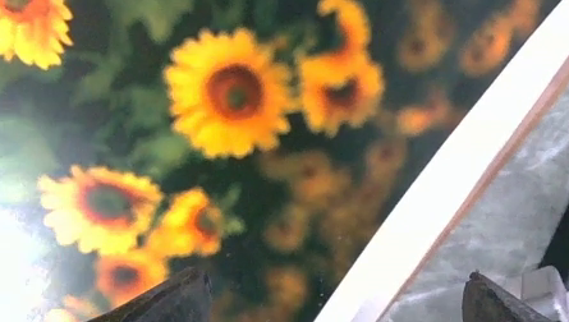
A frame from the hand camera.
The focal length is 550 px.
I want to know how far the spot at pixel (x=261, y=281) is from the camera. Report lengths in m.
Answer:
Around 0.282 meters.
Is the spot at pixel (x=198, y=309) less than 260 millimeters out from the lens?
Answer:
Yes.
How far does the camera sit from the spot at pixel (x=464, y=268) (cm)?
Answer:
Around 31.7 centimeters.
